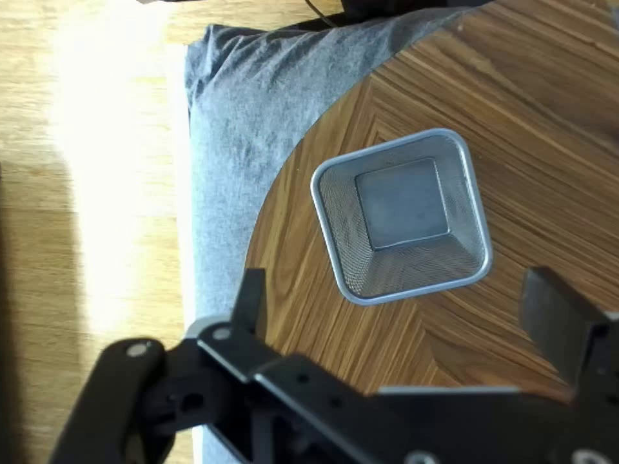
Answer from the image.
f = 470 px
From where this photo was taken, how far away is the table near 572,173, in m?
~0.375 m

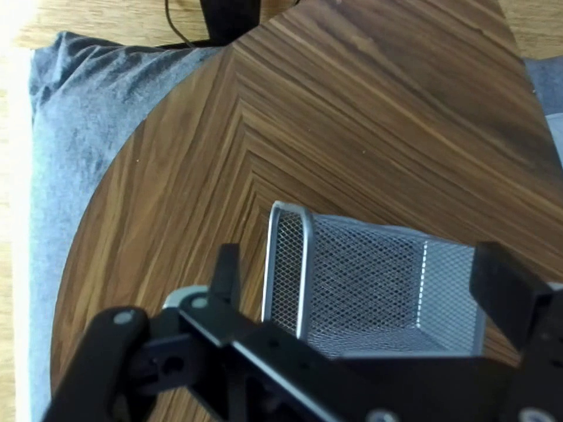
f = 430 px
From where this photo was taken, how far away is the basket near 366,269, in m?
~0.282 m

